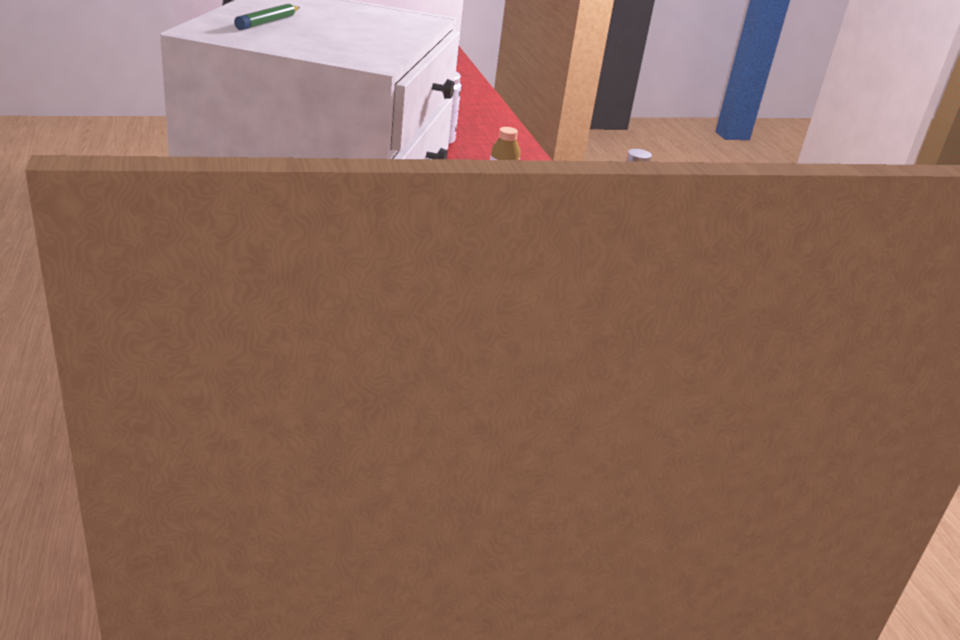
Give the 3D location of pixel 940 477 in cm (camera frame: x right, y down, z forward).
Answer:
(40.6, 13.9, 78.9)

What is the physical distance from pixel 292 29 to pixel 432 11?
1245 millimetres

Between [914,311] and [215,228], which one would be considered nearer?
[215,228]

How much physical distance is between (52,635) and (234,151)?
1004 millimetres

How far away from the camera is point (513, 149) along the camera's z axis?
59.15 inches

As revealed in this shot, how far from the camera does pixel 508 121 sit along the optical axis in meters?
1.884

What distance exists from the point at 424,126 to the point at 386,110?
177 mm

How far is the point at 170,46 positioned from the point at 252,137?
14.2cm

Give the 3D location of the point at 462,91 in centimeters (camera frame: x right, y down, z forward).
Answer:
(-4.0, -51.7, 202.1)

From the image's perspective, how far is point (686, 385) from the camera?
649mm

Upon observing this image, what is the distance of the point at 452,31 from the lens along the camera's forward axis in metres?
1.309

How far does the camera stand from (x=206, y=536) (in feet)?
2.003

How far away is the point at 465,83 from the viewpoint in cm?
207.4

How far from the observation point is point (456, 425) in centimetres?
61.4

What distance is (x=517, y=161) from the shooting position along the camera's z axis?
1.762ft

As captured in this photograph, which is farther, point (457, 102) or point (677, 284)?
point (457, 102)

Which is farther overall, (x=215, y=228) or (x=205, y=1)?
(x=205, y=1)
